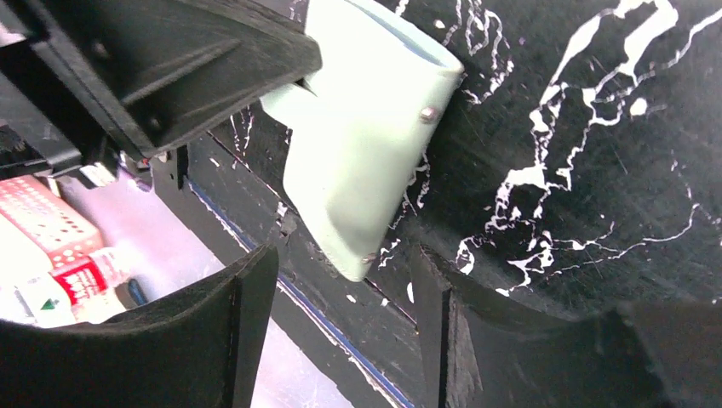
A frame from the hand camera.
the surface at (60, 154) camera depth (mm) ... 119
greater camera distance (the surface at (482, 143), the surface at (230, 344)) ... surface at (482, 143)
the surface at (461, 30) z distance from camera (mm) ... 134
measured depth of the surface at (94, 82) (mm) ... 119
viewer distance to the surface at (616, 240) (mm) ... 127
